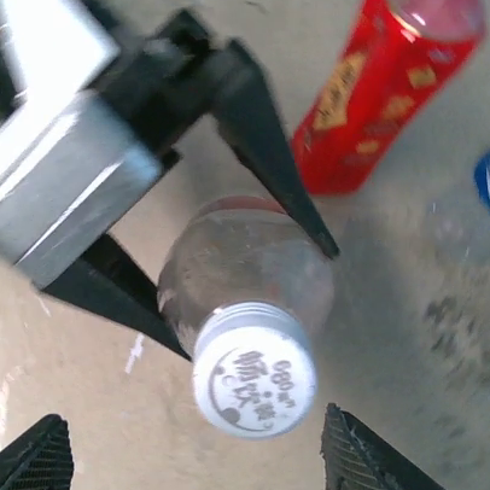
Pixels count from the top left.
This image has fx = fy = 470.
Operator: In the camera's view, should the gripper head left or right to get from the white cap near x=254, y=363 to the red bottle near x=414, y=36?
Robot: Right
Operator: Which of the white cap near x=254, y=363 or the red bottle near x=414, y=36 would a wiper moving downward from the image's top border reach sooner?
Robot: The red bottle
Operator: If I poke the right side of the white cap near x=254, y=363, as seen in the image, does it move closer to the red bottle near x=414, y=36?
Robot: No
